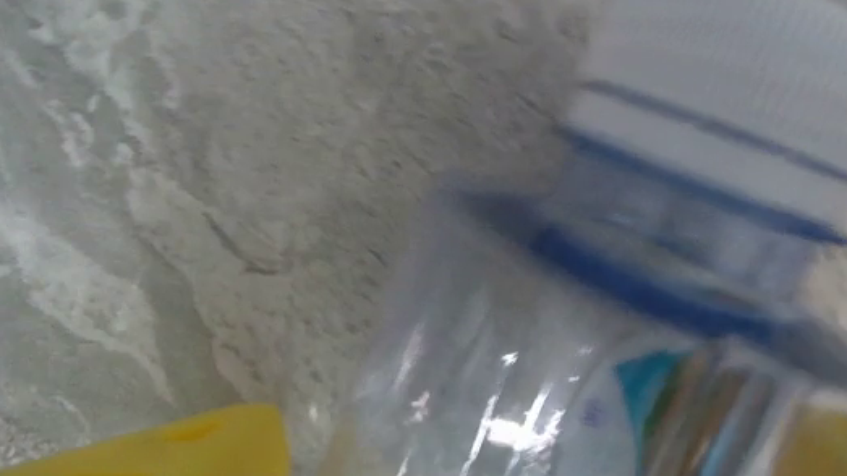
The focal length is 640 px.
If a visual-servo error is the white cap located at (740, 83)'s pixel position minus the blue-labelled bottle located at (603, 399)'s, does the x part of that error point left or right? -> right
Suppose the blue-labelled bottle located at (603, 399) stays put and the white cap located at (740, 83) gets nudged toward it. Seen from the camera, does the white cap located at (740, 83) slide right or left? -> left
